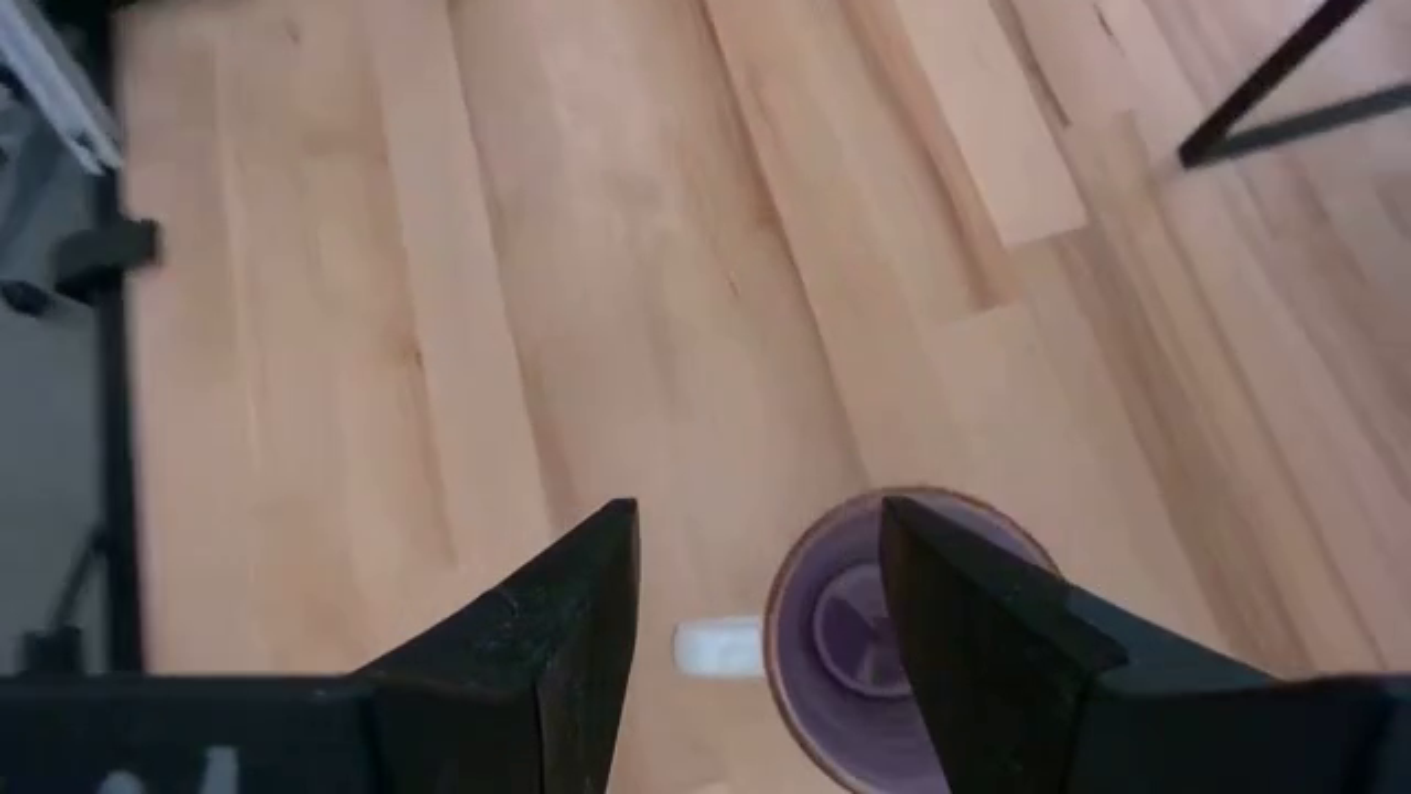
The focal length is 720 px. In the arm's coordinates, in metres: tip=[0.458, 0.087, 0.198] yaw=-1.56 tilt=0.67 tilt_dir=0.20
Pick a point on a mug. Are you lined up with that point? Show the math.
Mug: pixel (869, 728)
Where the gripper would land if lowered vertically: (795, 586)
Gap right in the picture ~ 0.022 m
Gap up in the picture ~ -0.043 m
Picture right, in the arm's axes = (cos(yaw), sin(yaw)) = (cos(-1.56), sin(-1.56)) = (0.011, -1.000)
Picture up, in the arm's axes = (-sin(yaw), cos(yaw)) = (1.000, 0.011)
Move = gap right * picture right + gap up * picture up = 0.022 * (0.011, -1.000) + (-0.043) * (1.000, 0.011) = (-0.043, -0.022) m
Target = tip + move = (0.458, 0.087) + (-0.043, -0.022) = (0.415, 0.065) m
Distance to move = sqrt((-0.043)**2 + (-0.022)**2) = 0.048 m
Lined up (within 0.02 m)? 0.048 >= 0.02, so no
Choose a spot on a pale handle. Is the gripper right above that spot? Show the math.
Pale handle: pixel (717, 642)
Where the gripper would land if lowered vertically: (795, 586)
Gap right in the picture ~ -0.022 m
Gap up in the picture ~ -0.021 m
Picture right, in the arm's axes = (cos(yaw), sin(yaw)) = (cos(-1.56), sin(-1.56)) = (0.011, -1.000)
Picture up, in the arm's axes = (-sin(yaw), cos(yaw)) = (1.000, 0.011)
Move = gap right * picture right + gap up * picture up = -0.022 * (0.011, -1.000) + (-0.021) * (1.000, 0.011) = (-0.021, 0.022) m
Target = tip + move = (0.458, 0.087) + (-0.021, 0.022) = (0.437, 0.109) m
Distance to move = sqrt((-0.021)**2 + 0.022**2) = 0.030 m
Lined up (within 0.02 m)? 0.030 >= 0.02, so no
